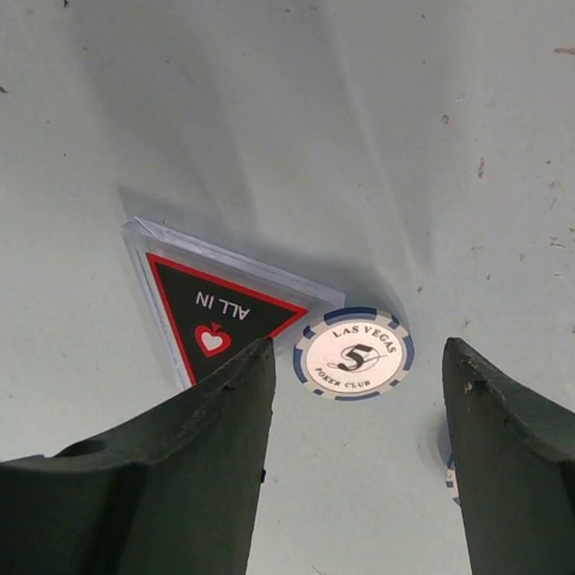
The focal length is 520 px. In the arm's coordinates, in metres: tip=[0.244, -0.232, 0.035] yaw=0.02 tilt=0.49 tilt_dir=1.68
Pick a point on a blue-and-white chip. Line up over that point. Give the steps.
Blue-and-white chip: pixel (356, 347)
Spot straight below the gripper: (359, 330)
Gap right in the picture ≈ -0.001 m
Gap up in the picture ≈ -0.007 m
Picture right, in the arm's axes = (cos(yaw), sin(yaw)) = (cos(0.02), sin(0.02)) = (1.000, 0.020)
Picture up, in the arm's axes = (-sin(yaw), cos(yaw)) = (-0.020, 1.000)
Move = gap right · picture right + gap up · picture up = -0.001 · (1.000, 0.020) + (-0.007) · (-0.020, 1.000) = (-0.001, -0.007) m
New position = tip + move = (0.244, -0.232) + (-0.001, -0.007) = (0.243, -0.239) m
Distance to move = √((-0.001)² + (-0.007)²) = 0.007 m
Already lined up (within 0.02 m)? 0.007 < 0.02, so yes
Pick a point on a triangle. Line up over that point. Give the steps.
Triangle: pixel (222, 314)
Spot straight below the gripper: (359, 330)
Gap right in the picture ≈ -0.044 m
Gap up in the picture ≈ 0.004 m
Picture right, in the arm's axes = (cos(yaw), sin(yaw)) = (cos(0.02), sin(0.02)) = (1.000, 0.020)
Picture up, in the arm's axes = (-sin(yaw), cos(yaw)) = (-0.020, 1.000)
Move = gap right · picture right + gap up · picture up = -0.044 · (1.000, 0.020) + 0.004 · (-0.020, 1.000) = (-0.044, 0.003) m
New position = tip + move = (0.244, -0.232) + (-0.044, 0.003) = (0.200, -0.229) m
Distance to move = √((-0.044)² + 0.003²) = 0.044 m
Already lined up (within 0.02 m)? 0.044 ≥ 0.02, so no
